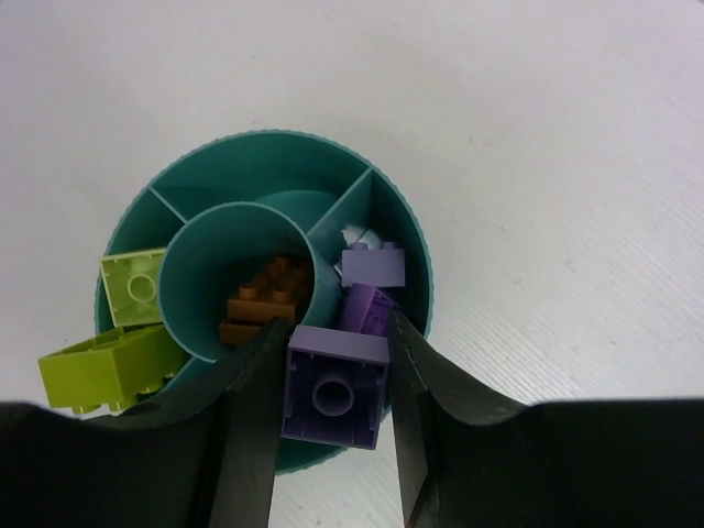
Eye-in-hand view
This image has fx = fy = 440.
Ranking the point at column 210, row 359 and the point at column 337, row 492 by distance from the camera, which comes out farther?
the point at column 337, row 492

Ranking the point at column 147, row 317 and the point at column 61, row 240 by distance from the camera, which comes out farther?
the point at column 61, row 240

Ranking the point at column 69, row 107 and the point at column 656, row 112 by distance from the camera, which comes out farther?
the point at column 69, row 107

